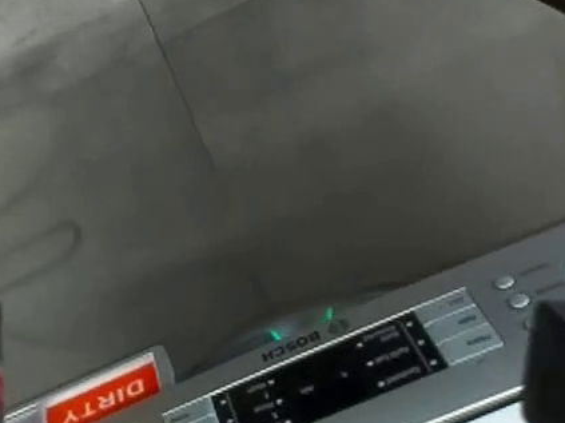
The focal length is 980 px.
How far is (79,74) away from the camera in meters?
1.163

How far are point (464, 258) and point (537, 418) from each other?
0.435m

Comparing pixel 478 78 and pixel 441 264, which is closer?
pixel 441 264

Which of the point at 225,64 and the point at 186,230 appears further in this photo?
the point at 225,64

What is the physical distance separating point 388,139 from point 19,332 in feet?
1.003

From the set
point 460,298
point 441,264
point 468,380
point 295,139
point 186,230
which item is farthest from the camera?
point 295,139

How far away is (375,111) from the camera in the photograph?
0.791m

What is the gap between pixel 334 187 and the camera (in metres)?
0.718

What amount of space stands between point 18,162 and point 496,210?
524mm

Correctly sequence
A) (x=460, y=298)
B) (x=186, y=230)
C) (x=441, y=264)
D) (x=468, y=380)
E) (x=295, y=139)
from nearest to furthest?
1. (x=468, y=380)
2. (x=460, y=298)
3. (x=441, y=264)
4. (x=186, y=230)
5. (x=295, y=139)

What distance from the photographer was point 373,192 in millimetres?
693

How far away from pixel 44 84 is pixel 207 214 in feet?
1.625

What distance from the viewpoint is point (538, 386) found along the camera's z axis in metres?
0.167

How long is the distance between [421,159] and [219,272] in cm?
16.0

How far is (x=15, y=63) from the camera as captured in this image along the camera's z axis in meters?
1.137

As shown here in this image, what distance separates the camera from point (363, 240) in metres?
0.652

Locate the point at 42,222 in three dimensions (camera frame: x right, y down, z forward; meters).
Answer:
(-0.209, 0.009, 0.837)

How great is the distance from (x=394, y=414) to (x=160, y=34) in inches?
29.73

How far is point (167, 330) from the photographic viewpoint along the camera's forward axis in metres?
0.638

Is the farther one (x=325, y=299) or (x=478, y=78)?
(x=478, y=78)

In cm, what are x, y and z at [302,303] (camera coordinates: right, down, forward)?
(1.1, 5.6, 61.3)

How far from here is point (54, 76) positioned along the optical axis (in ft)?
3.794

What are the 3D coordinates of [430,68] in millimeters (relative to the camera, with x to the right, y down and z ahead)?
(114, -114, 821)
